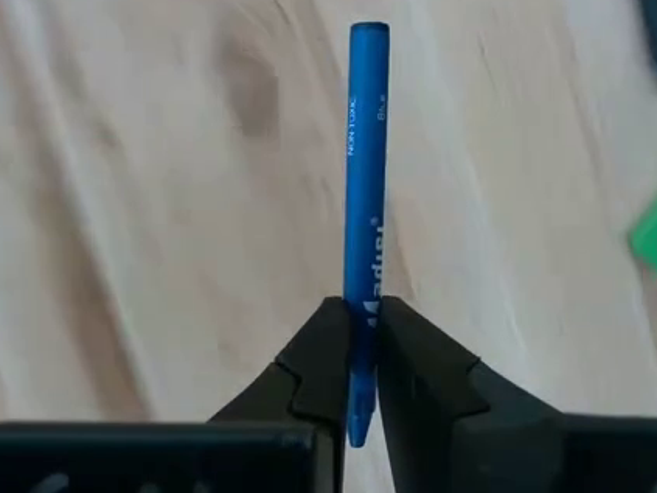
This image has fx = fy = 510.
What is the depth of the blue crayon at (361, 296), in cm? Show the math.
Physical size ≈ 7.7 cm
Endpoints: (358, 447), (369, 22)
Apparent size = √((369 − 358)² + (447 − 22)²) = 425 px
Distance from the camera = focal length × physical size ÷ apparent size = 510 × 7.7 ÷ 425 = 9.2 cm
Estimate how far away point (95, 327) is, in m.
0.167
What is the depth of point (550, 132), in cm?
18.2
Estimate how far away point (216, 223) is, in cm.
17.0
